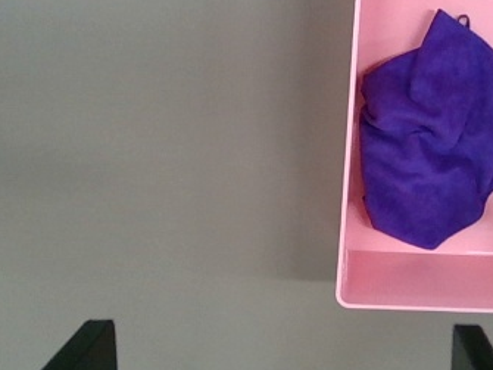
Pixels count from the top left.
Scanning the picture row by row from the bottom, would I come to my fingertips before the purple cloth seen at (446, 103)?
yes

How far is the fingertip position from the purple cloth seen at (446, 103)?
about 44.1 cm

